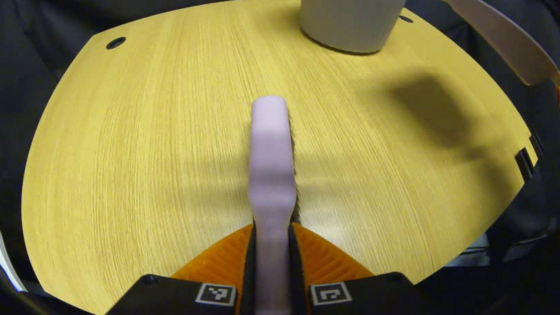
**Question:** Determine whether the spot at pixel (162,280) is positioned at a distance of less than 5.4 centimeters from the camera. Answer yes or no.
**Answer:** no

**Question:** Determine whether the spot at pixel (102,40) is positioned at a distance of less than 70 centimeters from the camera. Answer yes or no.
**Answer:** yes

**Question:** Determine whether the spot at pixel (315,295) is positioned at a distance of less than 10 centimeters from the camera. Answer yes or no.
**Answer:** yes

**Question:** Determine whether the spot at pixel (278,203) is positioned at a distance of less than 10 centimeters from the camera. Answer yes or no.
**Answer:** no

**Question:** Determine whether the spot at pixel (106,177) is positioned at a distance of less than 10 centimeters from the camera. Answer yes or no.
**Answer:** no

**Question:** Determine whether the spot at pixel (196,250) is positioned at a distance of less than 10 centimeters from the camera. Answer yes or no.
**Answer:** no

